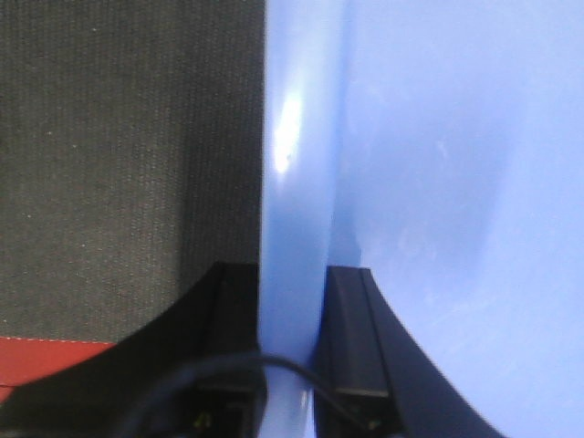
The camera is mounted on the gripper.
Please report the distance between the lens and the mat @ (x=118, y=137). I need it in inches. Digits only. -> 7.4
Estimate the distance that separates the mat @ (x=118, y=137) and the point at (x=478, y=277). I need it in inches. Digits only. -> 5.7
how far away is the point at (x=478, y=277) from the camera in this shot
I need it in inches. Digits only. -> 5.4
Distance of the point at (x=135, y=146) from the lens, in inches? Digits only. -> 7.4
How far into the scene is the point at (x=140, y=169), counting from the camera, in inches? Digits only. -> 7.5
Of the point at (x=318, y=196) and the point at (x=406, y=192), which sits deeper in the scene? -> point at (x=406, y=192)
